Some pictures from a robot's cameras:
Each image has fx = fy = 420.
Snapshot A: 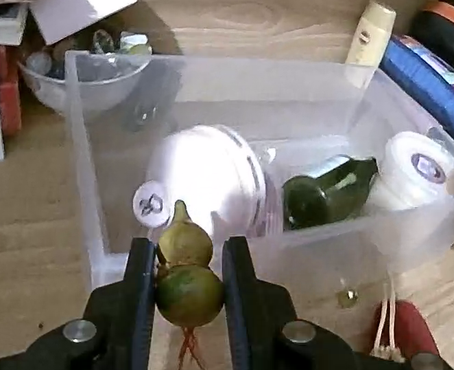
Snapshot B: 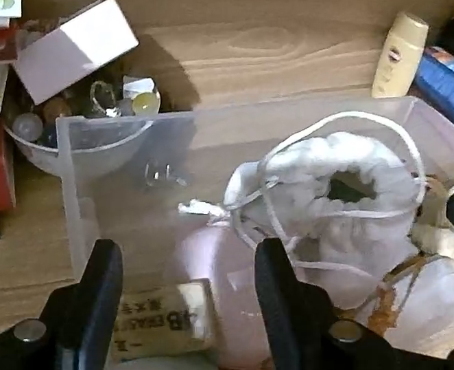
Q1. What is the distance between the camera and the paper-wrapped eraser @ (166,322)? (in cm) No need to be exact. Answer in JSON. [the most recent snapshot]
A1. {"result_cm": 14}

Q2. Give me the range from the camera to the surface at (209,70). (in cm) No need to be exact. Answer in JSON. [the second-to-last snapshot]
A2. {"result_cm": 29}

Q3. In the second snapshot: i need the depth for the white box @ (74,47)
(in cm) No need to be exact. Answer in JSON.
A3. {"result_cm": 22}

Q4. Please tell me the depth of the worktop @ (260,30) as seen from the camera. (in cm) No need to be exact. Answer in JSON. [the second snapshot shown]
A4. {"result_cm": 35}

